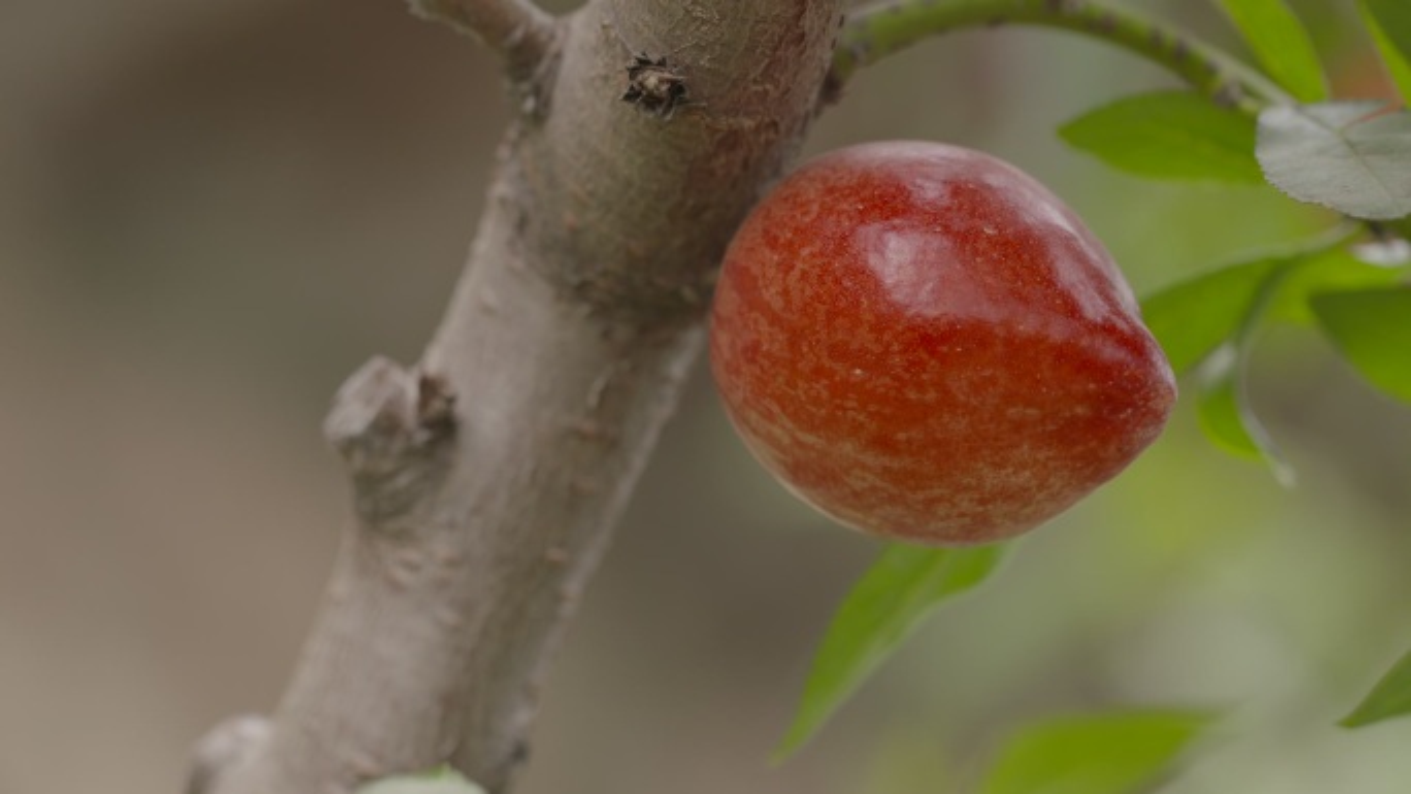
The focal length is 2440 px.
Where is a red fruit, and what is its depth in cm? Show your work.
Pixel: (933, 345)
Edges: (727, 258), (1152, 440)
Apparent span = √((1152 − 727)² + (440 − 258)²) = 462 px
True span ≈ 5.7 cm
Distance = focal length × true span / apparent span = 2440 × 5.7 / 462 = 30.1 cm
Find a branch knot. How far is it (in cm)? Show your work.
Pixel: (392, 436)
Edges: (384, 520), (395, 364)
Apparent span = √((395 − 384)² + (520 − 364)²) = 156 px
True span ≈ 2.3 cm
Distance = focal length × true span / apparent span = 2440 × 2.3 / 156 = 36.0 cm
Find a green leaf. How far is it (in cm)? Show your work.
Pixel: (881, 623)
Edges: (774, 757), (995, 545)
Apparent span = √((995 − 774)² + (757 − 545)²) = 306 px
True span ≈ 4.4 cm
Distance = focal length × true span / apparent span = 2440 × 4.4 / 306 = 35.1 cm
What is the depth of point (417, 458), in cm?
36.8
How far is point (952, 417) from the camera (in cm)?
29.3
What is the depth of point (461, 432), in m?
0.37
